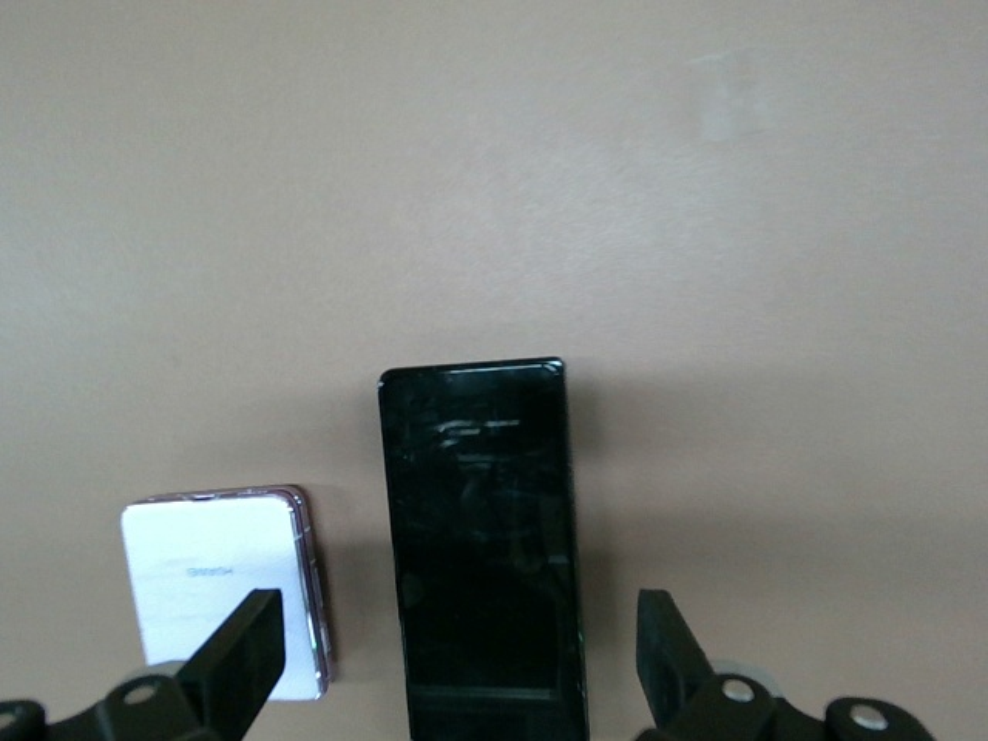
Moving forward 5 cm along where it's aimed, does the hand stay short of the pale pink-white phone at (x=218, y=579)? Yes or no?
yes

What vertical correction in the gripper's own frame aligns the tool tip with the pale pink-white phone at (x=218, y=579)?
down 2.5 cm

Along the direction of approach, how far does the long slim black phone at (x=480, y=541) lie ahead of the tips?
5.9 cm

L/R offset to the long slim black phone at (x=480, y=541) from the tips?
right 0.3 cm

